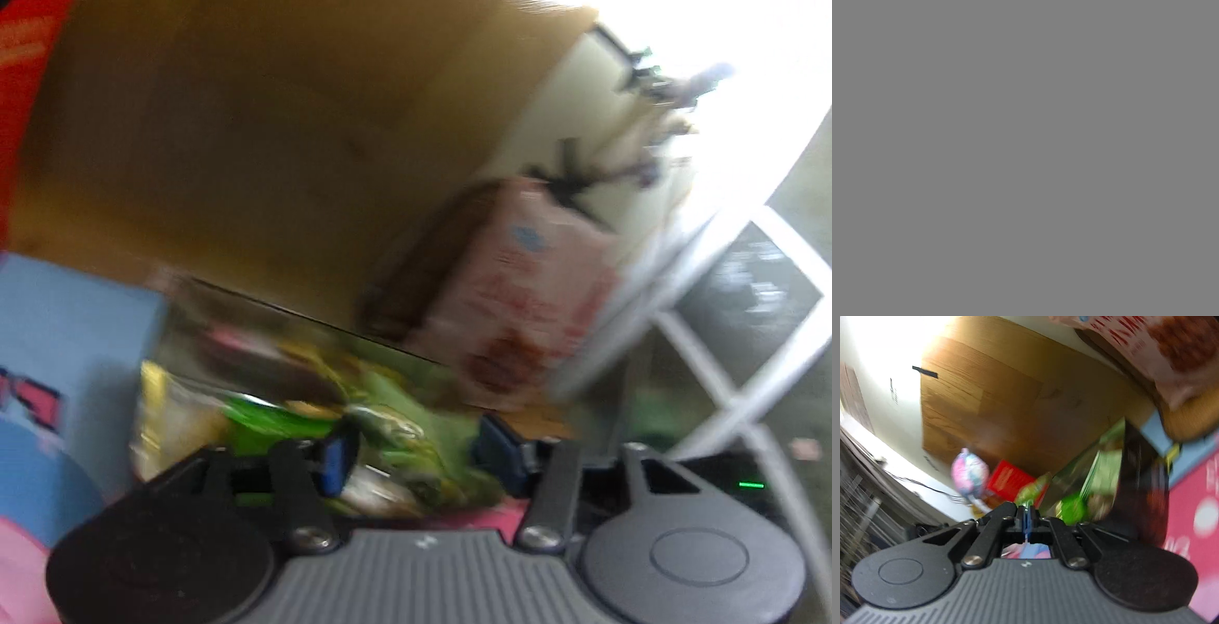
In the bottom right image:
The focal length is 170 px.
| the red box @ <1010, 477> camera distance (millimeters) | 492 |
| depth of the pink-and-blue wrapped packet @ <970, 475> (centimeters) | 52.4 |
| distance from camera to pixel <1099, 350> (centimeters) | 23.5 |
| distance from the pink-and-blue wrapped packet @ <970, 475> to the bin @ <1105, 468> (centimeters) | 43.8 |
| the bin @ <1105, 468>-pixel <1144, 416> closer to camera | bin @ <1105, 468> |
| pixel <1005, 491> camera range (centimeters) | 47.1 |
